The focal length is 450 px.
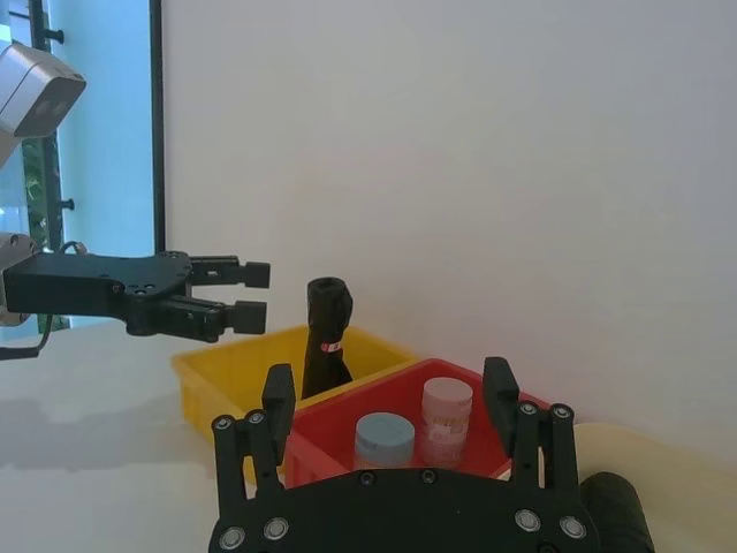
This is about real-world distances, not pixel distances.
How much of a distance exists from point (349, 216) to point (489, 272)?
218mm

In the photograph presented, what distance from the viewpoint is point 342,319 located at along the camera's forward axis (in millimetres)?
514

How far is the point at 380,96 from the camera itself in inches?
22.51

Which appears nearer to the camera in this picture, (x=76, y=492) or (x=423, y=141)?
(x=76, y=492)

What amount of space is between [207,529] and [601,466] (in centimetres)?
36.0

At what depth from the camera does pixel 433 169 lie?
0.54 m

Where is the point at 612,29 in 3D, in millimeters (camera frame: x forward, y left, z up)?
(401, -216, 221)

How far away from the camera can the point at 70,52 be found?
3.965ft

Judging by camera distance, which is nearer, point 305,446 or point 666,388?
point 305,446

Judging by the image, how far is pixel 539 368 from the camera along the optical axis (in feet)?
1.63

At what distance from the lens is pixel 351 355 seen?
24.74 inches

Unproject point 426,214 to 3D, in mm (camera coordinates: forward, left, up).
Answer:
(556, -69, 75)

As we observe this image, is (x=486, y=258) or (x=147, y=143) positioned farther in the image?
(x=147, y=143)

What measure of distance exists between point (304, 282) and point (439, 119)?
1.060 feet

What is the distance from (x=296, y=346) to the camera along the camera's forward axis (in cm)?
61.8

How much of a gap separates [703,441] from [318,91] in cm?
59.9

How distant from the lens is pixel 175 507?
387 millimetres

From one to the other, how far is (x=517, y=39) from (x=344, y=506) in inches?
19.00

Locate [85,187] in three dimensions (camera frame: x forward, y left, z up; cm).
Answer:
(126.7, 80.3, 25.1)

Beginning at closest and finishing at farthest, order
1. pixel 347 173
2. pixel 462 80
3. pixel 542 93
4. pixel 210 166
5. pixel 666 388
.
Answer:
pixel 666 388 → pixel 542 93 → pixel 462 80 → pixel 347 173 → pixel 210 166

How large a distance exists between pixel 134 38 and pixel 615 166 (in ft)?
3.28

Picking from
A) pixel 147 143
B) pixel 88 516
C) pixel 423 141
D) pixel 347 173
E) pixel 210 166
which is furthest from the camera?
pixel 147 143

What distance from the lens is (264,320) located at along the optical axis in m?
0.26
